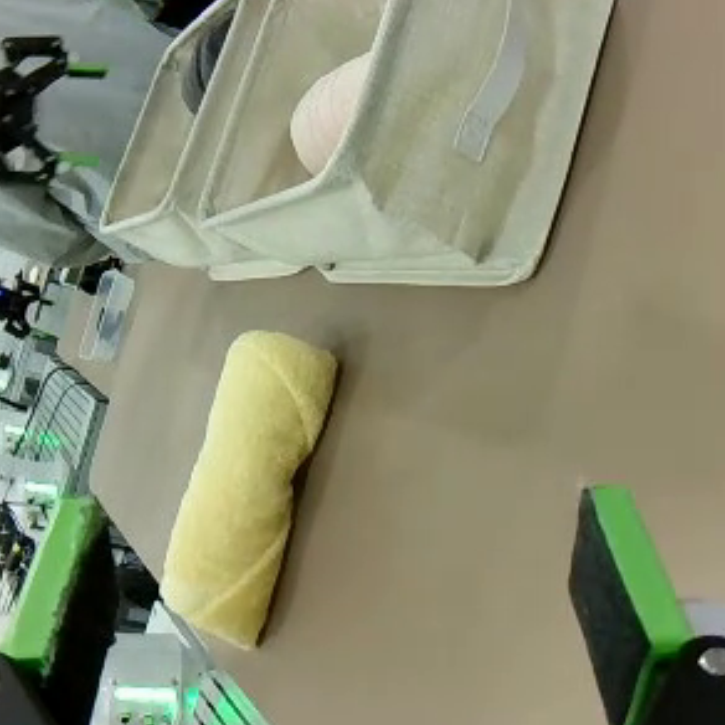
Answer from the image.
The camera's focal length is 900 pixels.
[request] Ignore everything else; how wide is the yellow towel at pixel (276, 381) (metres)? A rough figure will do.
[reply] A grasp on the yellow towel at pixel (276, 381) requires a jaw opening of about 0.07 metres.
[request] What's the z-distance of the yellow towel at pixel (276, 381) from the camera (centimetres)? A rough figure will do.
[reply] From the viewpoint of this photo, the yellow towel at pixel (276, 381) is 61 centimetres away.
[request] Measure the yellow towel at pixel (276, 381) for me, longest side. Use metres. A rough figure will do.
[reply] In the real world, the longest dimension of the yellow towel at pixel (276, 381) is about 0.21 metres.
